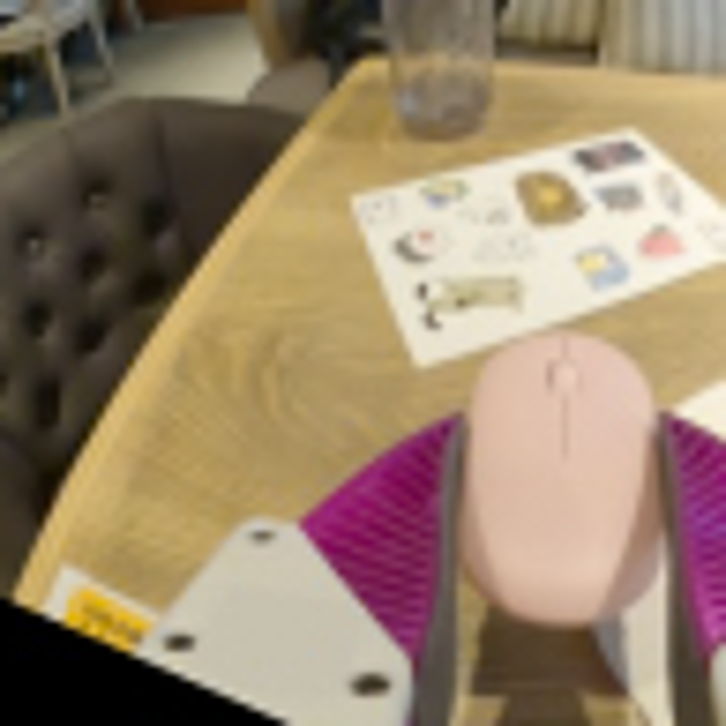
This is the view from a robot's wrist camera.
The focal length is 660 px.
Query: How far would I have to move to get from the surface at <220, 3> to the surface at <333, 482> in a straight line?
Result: 343.8 cm
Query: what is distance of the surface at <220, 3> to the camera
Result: 305.9 cm
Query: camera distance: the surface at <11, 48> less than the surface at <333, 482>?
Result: no
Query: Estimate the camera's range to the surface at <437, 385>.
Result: 31.3 cm
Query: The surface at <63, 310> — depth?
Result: 65.3 cm
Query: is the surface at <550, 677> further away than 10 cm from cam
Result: yes
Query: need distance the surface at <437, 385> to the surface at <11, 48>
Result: 255.9 cm
